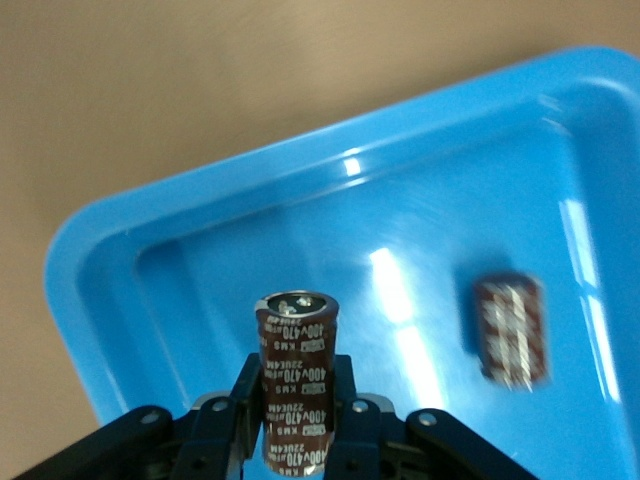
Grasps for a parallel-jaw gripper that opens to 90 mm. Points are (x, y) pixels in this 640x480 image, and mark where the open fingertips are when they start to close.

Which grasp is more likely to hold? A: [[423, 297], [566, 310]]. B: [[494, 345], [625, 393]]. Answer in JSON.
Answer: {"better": "A", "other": "finger_hits_object"}

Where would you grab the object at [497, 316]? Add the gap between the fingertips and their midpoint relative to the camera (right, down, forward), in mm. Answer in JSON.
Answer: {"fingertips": [[432, 332], [556, 301]], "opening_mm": 63, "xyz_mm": [84, 35, 189]}

